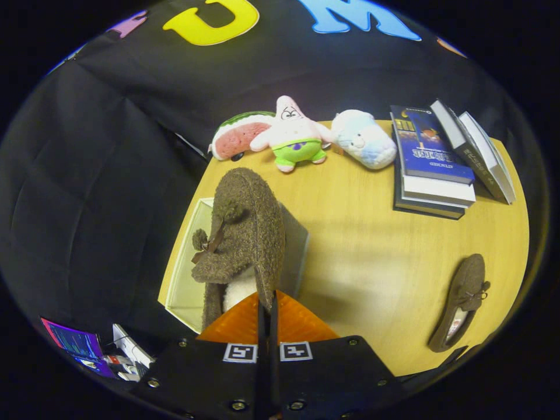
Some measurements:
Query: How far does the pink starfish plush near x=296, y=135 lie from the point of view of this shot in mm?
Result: 435 millimetres
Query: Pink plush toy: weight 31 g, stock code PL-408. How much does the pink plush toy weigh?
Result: 31 g
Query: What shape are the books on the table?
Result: Rectangular
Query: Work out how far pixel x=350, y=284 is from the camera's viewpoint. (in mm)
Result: 334 millimetres
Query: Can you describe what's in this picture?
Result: A gripper holds a brown fuzzy shoe over a pale box on a wooden table, with its apparent match, some plush toys and a few books also on the table.
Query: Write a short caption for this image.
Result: A gripper lifts a brown slipper above a storage box on a tabletop.
